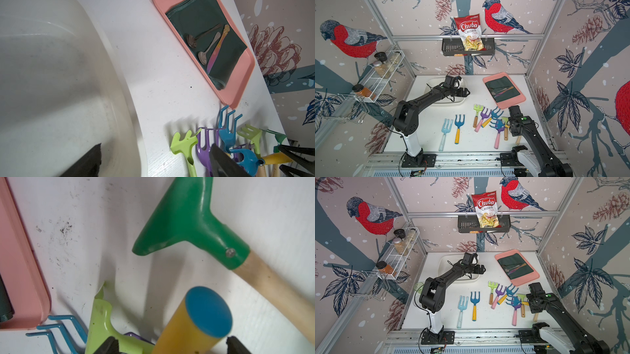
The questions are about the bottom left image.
[request] What is the projected distance from the fingertips to the green rake at x=187, y=215 along the approach direction?
[reply] 0.024 m
[request] What side-to-side motion aligns the claw with the pink tray at x=9, y=239?
1. right by 0.190 m
2. left by 0.190 m
[reply] 2
[request] Alignment to the green rake at x=187, y=215, two components please: lateral and vertical.
1. right by 0.009 m, then down by 0.068 m
2. right by 0.009 m, then up by 0.068 m
[reply] 2
[request] By how much should the gripper move forward to bring its tips level with the pink tray at x=9, y=239?
1. 0.178 m
2. 0.037 m
3. 0.105 m
4. 0.062 m
[reply] 3
[request] In the wrist camera's image, what's the vertical gap between the pink tray at x=9, y=239 and the gripper's pointing direction?
1. down by 0.023 m
2. up by 0.023 m
[reply] 2
